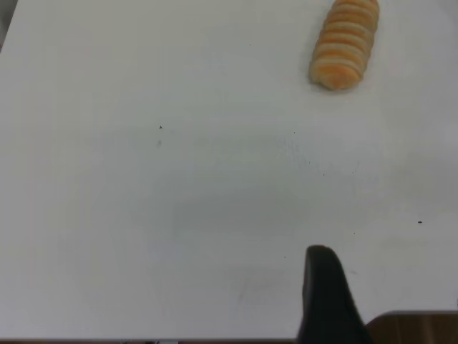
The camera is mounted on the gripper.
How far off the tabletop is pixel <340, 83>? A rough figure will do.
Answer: It's 0.02 meters up.
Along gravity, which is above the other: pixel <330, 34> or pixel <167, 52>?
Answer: Pixel <330, 34> is higher.
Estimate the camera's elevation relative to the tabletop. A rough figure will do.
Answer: It's 0.43 meters up.
